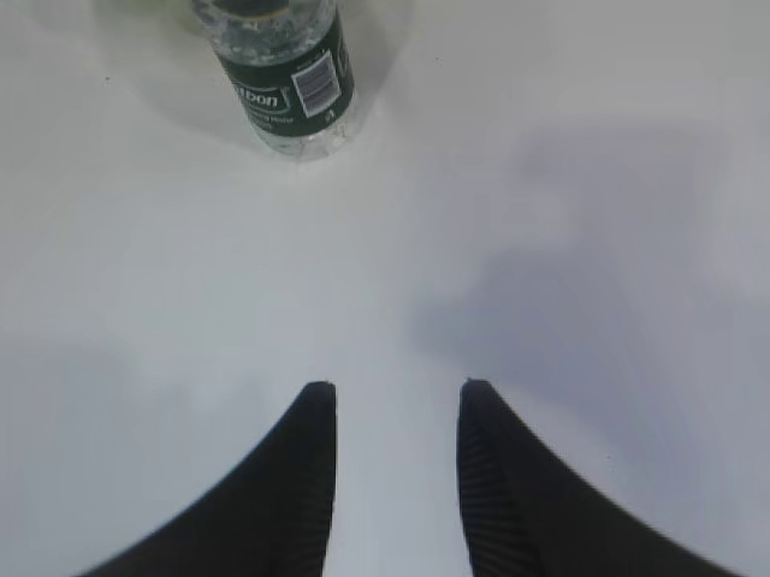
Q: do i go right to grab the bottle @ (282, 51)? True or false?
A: false
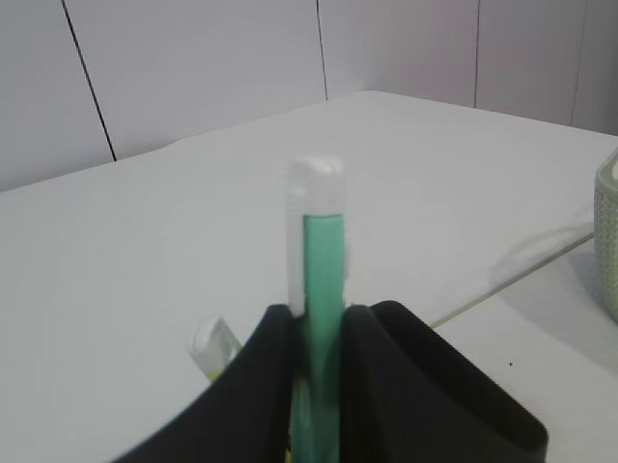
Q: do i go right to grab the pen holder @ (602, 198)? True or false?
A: true
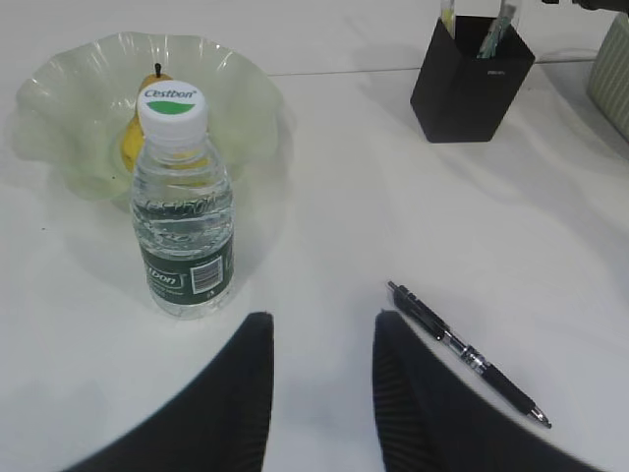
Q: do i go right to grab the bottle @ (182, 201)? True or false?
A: false
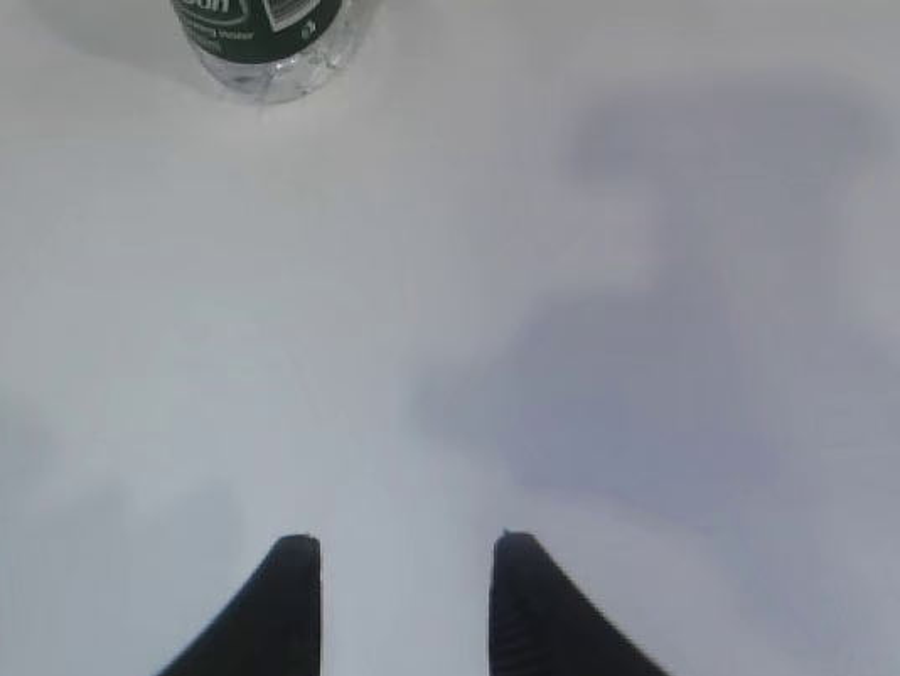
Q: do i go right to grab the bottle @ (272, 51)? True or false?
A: false
